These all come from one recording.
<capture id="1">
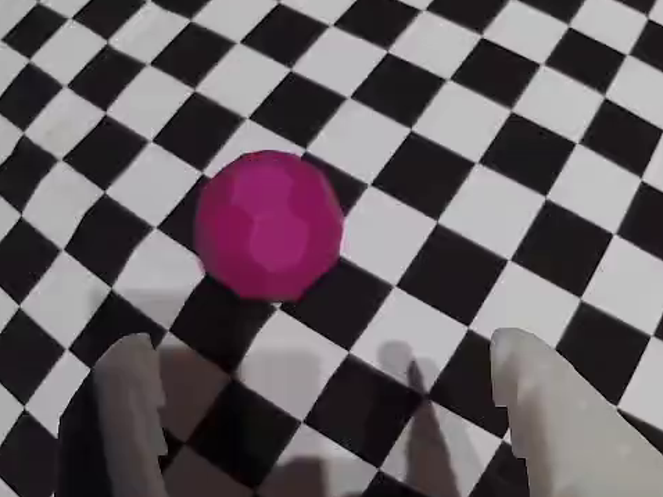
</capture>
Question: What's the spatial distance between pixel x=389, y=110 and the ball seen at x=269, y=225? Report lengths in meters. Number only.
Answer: 0.06

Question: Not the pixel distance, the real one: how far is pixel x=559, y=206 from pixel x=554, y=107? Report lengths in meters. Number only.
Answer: 0.03

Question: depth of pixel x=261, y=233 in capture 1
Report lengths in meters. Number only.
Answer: 0.16

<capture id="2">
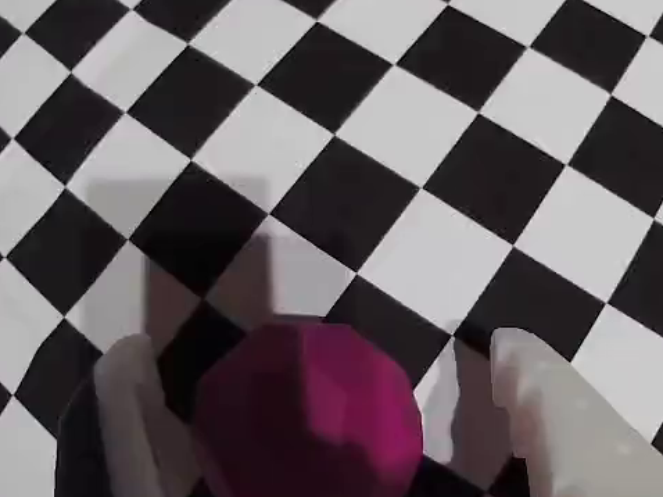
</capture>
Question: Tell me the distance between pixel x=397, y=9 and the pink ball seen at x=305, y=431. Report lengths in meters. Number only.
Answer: 0.10

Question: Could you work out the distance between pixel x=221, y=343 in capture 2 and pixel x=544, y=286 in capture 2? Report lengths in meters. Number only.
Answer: 0.06

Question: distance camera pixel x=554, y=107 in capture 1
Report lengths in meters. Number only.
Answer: 0.20

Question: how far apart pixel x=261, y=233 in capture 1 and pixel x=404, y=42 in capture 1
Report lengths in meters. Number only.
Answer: 0.09

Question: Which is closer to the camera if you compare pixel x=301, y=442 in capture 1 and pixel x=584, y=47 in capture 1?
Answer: pixel x=301, y=442 in capture 1

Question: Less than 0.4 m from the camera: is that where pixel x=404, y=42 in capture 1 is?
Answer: Yep.

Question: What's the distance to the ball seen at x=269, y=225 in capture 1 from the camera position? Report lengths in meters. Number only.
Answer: 0.16

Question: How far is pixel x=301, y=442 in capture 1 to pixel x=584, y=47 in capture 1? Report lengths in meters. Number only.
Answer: 0.14

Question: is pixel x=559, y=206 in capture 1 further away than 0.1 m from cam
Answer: Yep.

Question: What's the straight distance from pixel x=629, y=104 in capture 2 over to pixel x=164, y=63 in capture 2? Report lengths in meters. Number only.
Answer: 0.10

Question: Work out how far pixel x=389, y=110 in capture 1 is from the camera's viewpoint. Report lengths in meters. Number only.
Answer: 0.20

